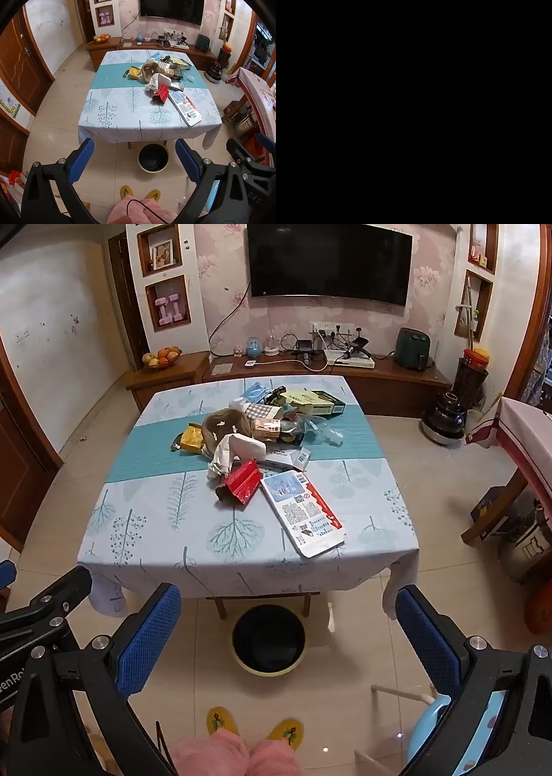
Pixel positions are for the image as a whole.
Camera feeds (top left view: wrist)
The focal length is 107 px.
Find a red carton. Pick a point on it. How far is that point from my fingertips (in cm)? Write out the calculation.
Where the fingertips would meet: pixel (134, 136), depth ≈ 13.1 cm
Red carton: pixel (161, 95), depth ≈ 43.4 cm
Ahead = object depth - fingertip depth = 43.4 - 13.1 = 30.3 cm
Right of the fingertips ≈ 10.9 cm
Down from the fingertips ≈ -9.3 cm
Straight-line distance = √(ahead² + right² + down²) = √(30.3² + 10.9² + (-9.3)²) = 33.5 cm
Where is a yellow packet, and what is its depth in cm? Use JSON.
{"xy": [133, 72], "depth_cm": 55.2}
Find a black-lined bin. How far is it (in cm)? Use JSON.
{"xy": [153, 158], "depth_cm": 89.8}
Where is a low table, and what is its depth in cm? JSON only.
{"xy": [120, 120], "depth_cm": 41.6}
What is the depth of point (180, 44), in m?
1.48
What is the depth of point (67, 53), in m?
2.25
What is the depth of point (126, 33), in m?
1.83
